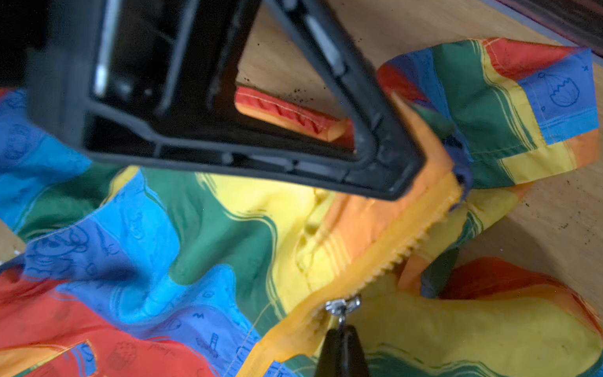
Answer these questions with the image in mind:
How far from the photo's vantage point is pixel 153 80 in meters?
0.067

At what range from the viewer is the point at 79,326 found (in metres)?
0.221

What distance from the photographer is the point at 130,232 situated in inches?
8.65

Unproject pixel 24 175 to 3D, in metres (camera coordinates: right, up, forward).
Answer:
(-0.226, 0.010, 0.246)

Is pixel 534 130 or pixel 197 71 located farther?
pixel 534 130

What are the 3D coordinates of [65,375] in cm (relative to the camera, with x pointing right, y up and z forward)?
(-17.3, -12.9, 21.5)

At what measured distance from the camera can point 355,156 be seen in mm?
68

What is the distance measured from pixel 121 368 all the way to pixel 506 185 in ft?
1.084

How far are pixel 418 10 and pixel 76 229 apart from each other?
1.278 feet

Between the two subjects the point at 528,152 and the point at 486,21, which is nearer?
the point at 528,152

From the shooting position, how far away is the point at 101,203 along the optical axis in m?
0.235

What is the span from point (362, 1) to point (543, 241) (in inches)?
11.89

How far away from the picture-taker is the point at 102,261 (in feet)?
0.745

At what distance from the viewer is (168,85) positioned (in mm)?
68

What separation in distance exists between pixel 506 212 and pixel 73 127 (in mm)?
265

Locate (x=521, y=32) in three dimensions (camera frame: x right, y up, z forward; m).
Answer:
(0.257, 0.170, 0.282)

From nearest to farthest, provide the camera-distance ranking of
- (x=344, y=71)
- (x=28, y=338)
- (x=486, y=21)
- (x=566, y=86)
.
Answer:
(x=344, y=71)
(x=566, y=86)
(x=28, y=338)
(x=486, y=21)

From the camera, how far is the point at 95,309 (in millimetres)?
217

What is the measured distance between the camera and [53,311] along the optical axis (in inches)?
8.76

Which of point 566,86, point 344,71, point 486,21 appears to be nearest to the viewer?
point 344,71

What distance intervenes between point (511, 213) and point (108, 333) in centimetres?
35.6

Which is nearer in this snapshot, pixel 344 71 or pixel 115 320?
pixel 344 71

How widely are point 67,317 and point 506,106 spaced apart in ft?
1.260
